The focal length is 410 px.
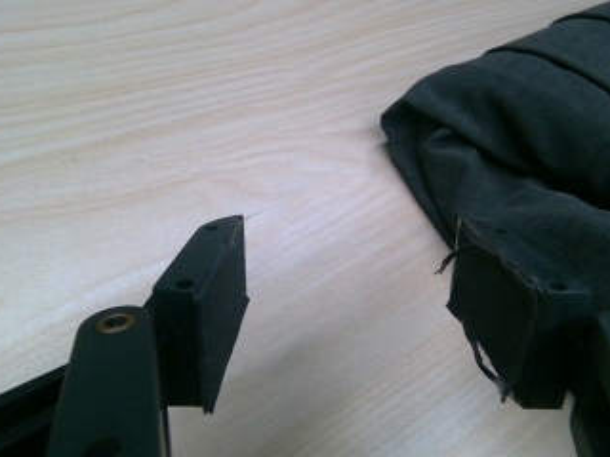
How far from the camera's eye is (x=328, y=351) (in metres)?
0.130

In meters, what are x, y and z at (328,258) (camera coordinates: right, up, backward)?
(0.009, -0.011, -0.149)

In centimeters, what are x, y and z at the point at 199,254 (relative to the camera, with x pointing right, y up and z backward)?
(-2.1, -0.5, -8.4)

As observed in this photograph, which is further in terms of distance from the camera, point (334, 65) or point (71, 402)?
point (334, 65)

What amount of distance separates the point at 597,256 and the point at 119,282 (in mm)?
148

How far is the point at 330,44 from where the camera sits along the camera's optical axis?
0.226 meters

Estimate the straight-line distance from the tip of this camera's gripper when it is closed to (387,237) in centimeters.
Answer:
5.1

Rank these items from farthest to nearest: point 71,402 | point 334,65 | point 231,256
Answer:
point 334,65, point 231,256, point 71,402

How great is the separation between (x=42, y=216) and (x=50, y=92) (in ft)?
0.206

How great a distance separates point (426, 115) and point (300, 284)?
0.290ft

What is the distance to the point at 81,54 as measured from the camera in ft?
0.613

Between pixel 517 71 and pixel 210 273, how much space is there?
153 millimetres

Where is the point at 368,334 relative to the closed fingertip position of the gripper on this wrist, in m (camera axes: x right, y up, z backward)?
(0.008, -0.028, -0.023)

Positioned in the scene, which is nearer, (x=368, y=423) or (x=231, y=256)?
(x=231, y=256)

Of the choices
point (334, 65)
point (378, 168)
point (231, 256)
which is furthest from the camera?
point (334, 65)

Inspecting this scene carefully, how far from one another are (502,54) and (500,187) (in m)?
0.061

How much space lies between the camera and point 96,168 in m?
0.154

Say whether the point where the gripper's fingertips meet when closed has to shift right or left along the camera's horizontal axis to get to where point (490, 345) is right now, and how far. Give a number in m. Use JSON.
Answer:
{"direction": "right", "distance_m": 0.024}

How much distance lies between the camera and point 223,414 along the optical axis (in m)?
0.115

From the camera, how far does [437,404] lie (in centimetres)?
12.6

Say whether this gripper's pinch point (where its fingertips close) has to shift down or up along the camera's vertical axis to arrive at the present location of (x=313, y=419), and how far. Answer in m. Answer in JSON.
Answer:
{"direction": "down", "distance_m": 0.049}

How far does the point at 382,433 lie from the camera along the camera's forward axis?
11.9 cm

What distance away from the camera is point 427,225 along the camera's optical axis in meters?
0.166

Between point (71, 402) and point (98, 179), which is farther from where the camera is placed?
point (98, 179)

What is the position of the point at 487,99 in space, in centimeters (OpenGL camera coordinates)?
(7.3, 5.2, -16.3)

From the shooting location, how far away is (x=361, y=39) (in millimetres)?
235

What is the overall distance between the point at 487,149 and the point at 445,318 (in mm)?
72
